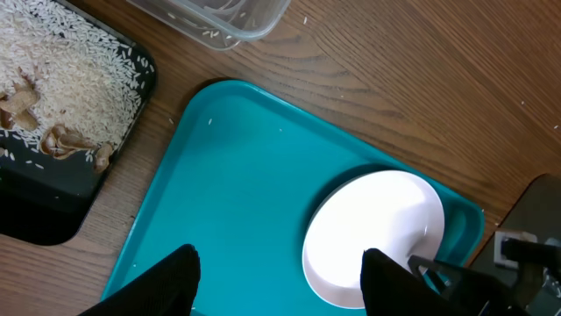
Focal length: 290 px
To push the white bowl at (380, 213) off the farther of the photo's left and right edges, which side of it do I poke, right or left? Right.
Is the pixel column number of the white bowl at (380, 213) higher than that of the image's centre column? Yes.
